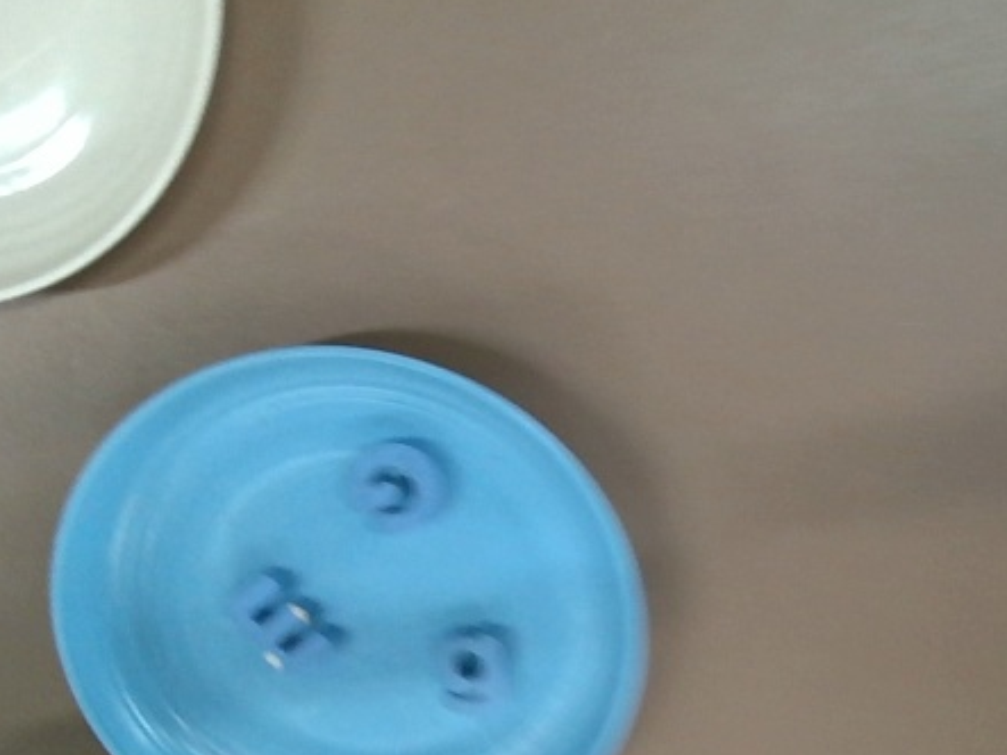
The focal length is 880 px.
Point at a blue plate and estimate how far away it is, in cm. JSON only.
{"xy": [346, 590], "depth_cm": 31.4}
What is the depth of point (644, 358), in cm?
29.7
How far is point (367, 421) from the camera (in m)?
0.29
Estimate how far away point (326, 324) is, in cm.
29.0
